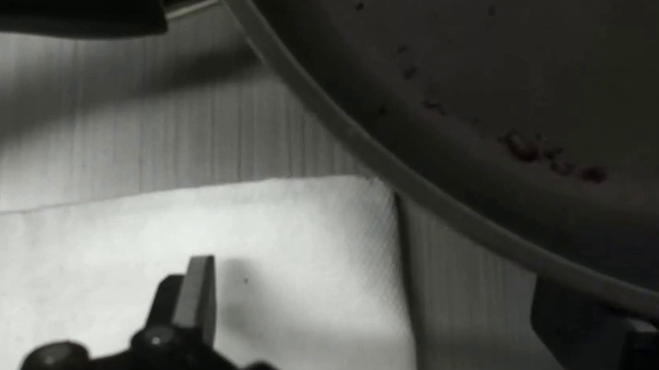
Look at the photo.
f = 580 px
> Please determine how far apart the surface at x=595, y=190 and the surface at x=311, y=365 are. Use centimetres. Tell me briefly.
Close to 10.2 centimeters.
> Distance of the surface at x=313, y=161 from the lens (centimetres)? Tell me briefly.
19.1 centimeters.
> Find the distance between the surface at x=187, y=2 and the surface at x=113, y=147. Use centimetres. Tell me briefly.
Just about 6.1 centimeters.
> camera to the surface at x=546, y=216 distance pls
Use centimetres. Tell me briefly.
18.3 centimeters, roughly.
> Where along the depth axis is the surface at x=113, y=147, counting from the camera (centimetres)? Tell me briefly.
Somewhere near 18.8 centimeters.
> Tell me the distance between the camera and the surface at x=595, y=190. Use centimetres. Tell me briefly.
19.0 centimeters or so.
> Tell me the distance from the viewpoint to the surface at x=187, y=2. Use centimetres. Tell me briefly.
Somewhere near 15.2 centimeters.
